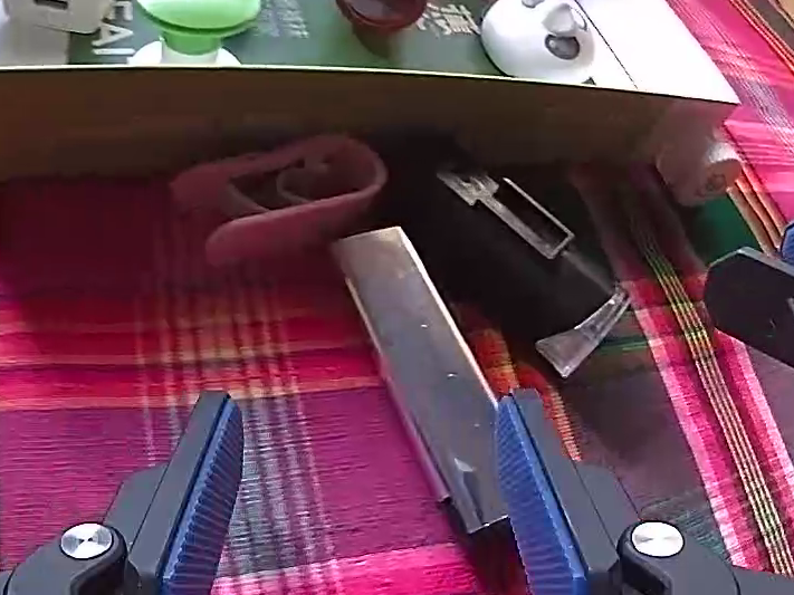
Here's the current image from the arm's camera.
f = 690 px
Q1. is the pink clip at x=299, y=195 thinner than 1 cm across
A1. no

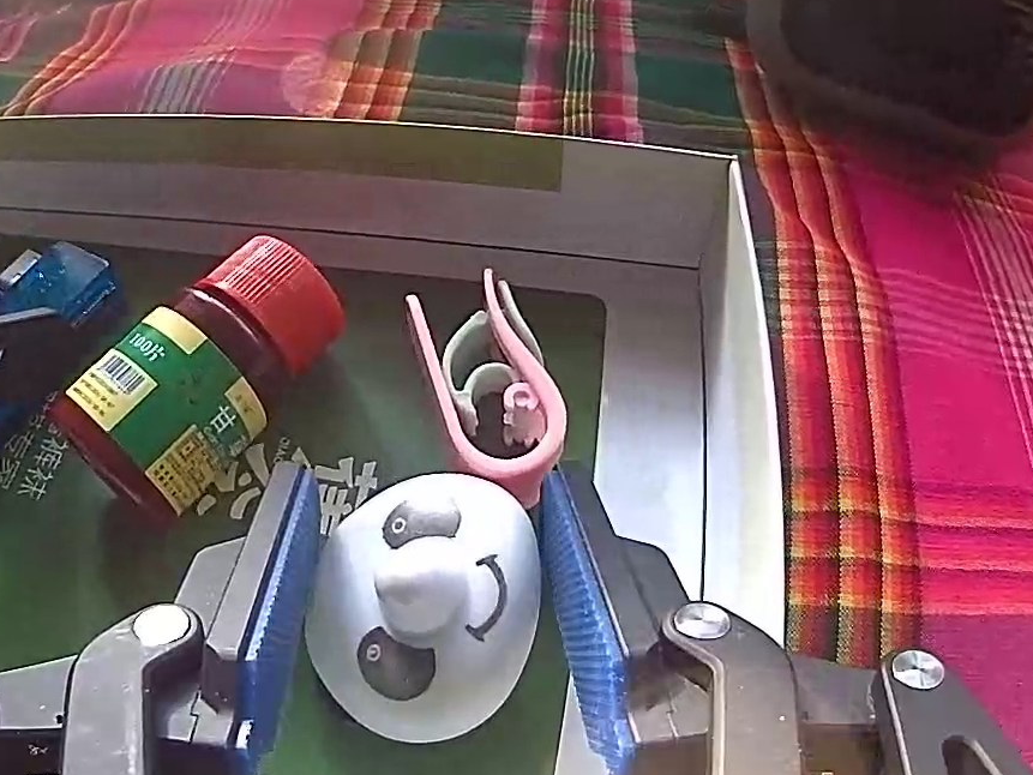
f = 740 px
Q2. is the red-capped bottle thinner than 1 cm across
A2. no

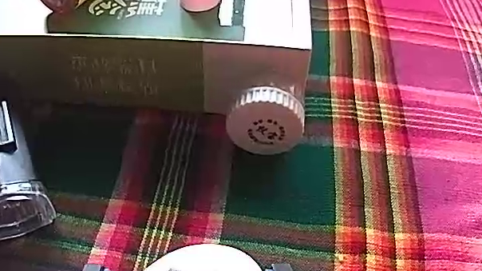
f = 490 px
Q3. is the white cap at x=266, y=117 thinner than 1 cm across
A3. no

